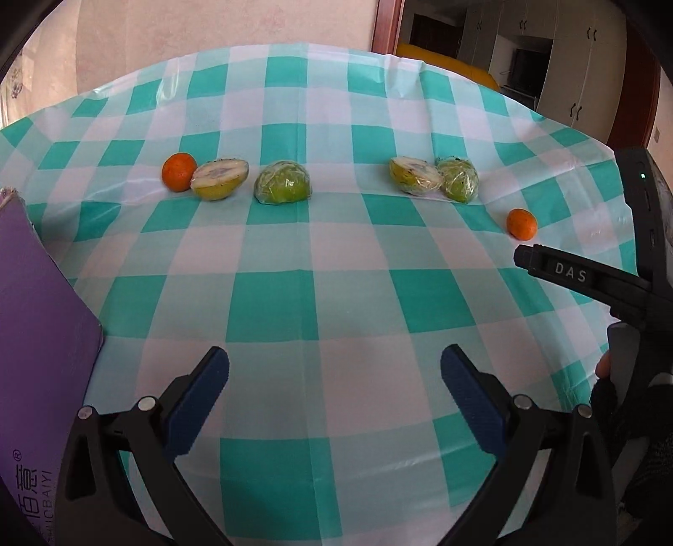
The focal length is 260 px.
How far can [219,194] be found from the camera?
22.0cm

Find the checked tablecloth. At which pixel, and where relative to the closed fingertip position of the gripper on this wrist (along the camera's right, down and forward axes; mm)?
[337,294], offset (1, -23, 45)

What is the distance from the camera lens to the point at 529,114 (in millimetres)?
296

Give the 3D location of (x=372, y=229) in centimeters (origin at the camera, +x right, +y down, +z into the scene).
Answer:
(3.3, -4.2, 22.8)

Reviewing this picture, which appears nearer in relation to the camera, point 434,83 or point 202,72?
point 202,72

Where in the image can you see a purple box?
(38, 336)

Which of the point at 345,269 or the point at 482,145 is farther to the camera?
the point at 482,145

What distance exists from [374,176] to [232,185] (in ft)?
0.534

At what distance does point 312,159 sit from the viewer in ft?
0.956

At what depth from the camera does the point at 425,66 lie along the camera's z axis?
28.2 centimetres

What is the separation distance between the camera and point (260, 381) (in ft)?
0.422

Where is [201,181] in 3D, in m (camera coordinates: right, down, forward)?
(-0.129, -0.092, 0.213)

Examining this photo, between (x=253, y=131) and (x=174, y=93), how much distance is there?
0.152m

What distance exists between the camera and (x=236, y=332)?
14.7 centimetres

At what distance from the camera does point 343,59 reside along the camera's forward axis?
273 millimetres

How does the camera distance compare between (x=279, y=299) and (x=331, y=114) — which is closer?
(x=279, y=299)

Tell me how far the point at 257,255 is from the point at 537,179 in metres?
0.345

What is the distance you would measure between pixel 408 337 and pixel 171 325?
0.154m

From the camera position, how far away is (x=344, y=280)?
0.605ft
